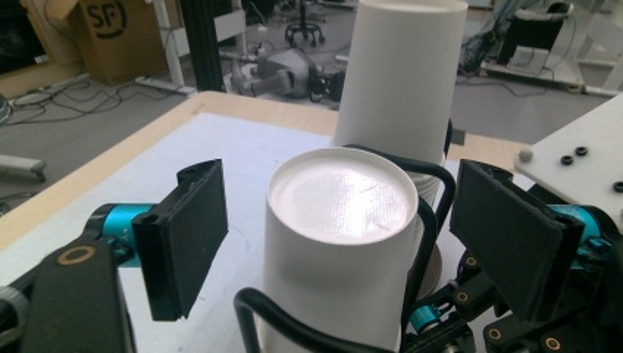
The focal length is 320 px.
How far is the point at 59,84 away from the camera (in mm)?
2159

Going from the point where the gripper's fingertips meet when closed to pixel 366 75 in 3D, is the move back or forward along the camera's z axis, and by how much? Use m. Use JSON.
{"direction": "forward", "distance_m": 0.054}

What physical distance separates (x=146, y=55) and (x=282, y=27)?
5.203 ft

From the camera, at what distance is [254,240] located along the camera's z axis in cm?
29.5

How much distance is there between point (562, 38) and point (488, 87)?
0.837m

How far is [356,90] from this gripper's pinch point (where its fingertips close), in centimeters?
8.5

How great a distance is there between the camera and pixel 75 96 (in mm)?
2026

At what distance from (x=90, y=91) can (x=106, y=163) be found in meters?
2.150

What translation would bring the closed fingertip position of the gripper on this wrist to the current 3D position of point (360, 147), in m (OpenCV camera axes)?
(0.018, -0.023, 0.064)

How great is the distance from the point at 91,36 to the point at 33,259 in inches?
88.99

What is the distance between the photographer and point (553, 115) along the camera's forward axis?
1.917 meters

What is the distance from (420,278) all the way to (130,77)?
8.490ft

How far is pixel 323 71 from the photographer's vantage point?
6.442 ft

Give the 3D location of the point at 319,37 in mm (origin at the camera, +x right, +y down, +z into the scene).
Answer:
(78, -1368, 3134)

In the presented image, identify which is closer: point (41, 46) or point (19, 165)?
point (19, 165)

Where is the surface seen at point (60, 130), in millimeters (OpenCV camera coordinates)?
(-1336, -247, 1686)

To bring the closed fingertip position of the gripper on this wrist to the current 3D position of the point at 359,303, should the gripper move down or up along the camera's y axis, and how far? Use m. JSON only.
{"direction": "down", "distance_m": 0.035}

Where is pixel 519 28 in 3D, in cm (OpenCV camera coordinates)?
(144.5, -102.8, 220.1)

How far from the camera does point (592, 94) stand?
85.01 inches

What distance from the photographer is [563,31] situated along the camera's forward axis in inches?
91.83

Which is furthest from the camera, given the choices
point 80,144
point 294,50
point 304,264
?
point 294,50

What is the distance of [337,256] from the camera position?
97mm

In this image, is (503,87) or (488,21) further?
(488,21)

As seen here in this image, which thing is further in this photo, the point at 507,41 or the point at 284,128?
the point at 507,41

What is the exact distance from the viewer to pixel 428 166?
0.165 metres

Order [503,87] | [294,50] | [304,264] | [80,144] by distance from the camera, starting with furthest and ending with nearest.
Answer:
[503,87], [294,50], [80,144], [304,264]

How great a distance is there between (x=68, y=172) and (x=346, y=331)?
5.509 ft
